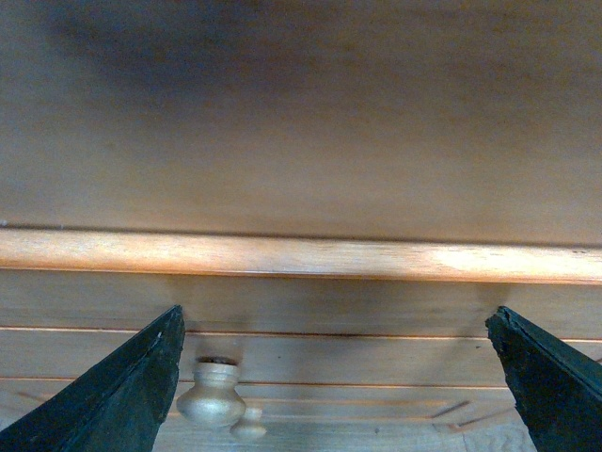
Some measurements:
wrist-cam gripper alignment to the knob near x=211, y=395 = 3.7cm to the left, 3.6cm down
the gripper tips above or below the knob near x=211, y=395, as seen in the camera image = above
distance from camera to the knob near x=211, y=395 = 11.9cm
